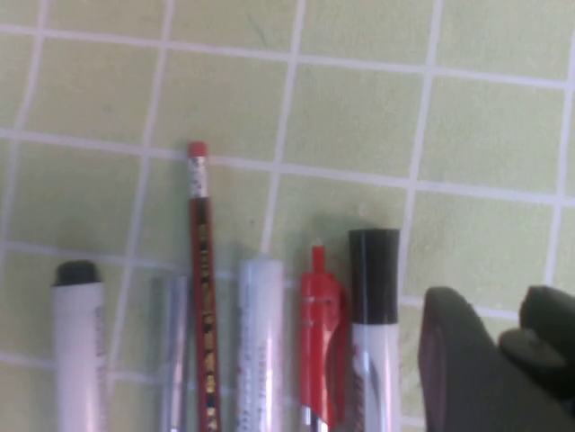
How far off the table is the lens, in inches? 7.5 inches
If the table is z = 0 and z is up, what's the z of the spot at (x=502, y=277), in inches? 0.0 inches
